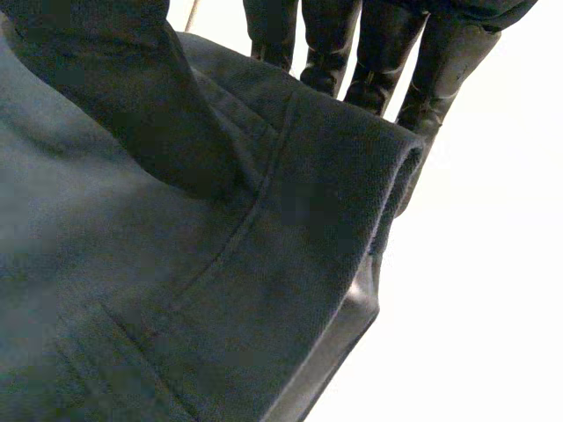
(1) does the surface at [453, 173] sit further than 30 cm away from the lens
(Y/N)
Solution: Y.
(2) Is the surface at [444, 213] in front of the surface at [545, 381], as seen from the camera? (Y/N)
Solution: N.
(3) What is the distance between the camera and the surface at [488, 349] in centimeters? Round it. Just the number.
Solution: 45
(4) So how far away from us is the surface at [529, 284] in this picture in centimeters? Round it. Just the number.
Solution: 52
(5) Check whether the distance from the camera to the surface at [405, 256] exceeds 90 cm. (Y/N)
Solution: N.
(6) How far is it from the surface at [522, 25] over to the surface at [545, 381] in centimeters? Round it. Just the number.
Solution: 48
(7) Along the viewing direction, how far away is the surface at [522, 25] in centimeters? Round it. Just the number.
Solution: 49
